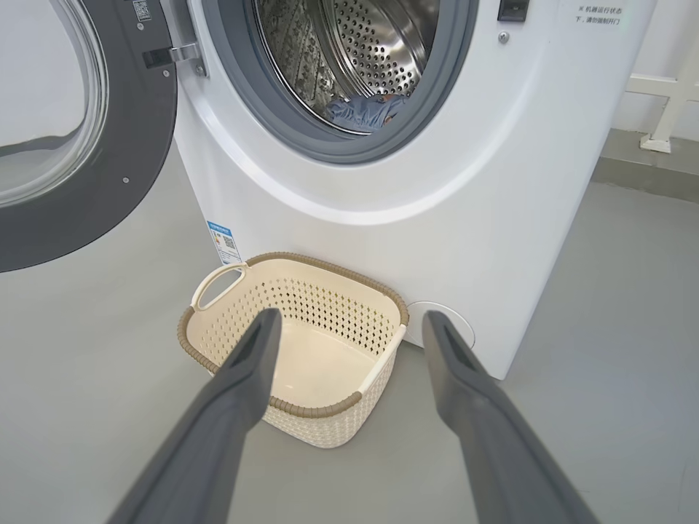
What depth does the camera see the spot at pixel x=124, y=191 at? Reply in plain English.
Measured from the camera, the spot at pixel x=124, y=191 is 45.9 cm away.
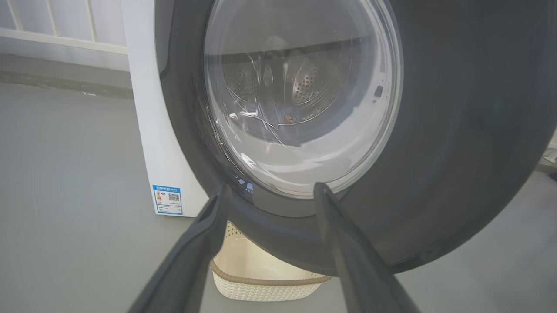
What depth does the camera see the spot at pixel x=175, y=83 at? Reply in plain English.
Measured from the camera, the spot at pixel x=175, y=83 is 35.2 cm away.
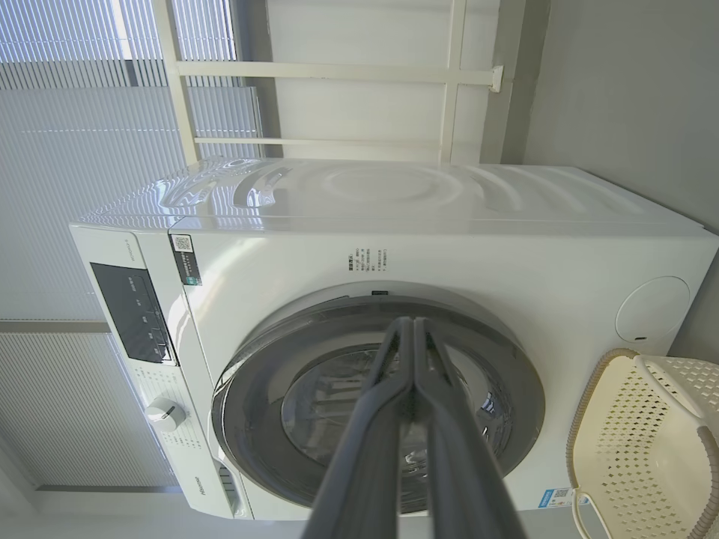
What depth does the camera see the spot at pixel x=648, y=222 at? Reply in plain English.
Measured from the camera, the spot at pixel x=648, y=222 is 39.7 cm away.
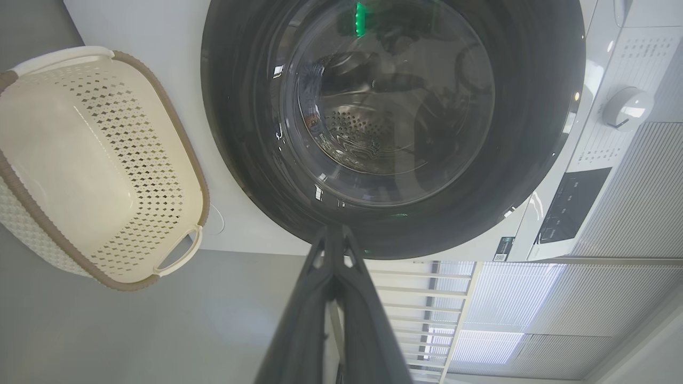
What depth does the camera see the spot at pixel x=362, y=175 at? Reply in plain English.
Measured from the camera, the spot at pixel x=362, y=175 is 43.3 cm away.
